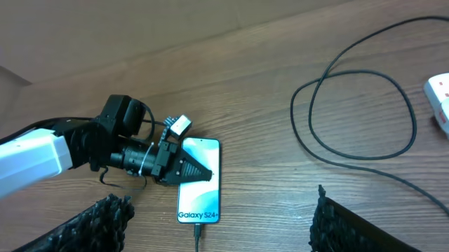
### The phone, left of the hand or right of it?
left

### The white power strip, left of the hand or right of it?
right

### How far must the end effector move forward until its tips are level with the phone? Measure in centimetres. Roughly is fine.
26cm

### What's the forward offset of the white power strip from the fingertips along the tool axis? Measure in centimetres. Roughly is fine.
28cm

